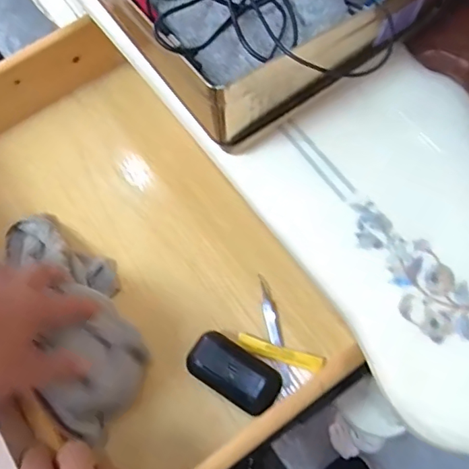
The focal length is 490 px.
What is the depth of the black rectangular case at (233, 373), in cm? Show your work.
Opposite edges: (193, 345), (275, 400)
Physical size ≈ 9.4 cm
Apparent size = √((275 − 193)² + (400 − 345)²) = 99 px
Distance = focal length × physical size ÷ apparent size = 490 × 9.4 ÷ 99 = 46.5 cm
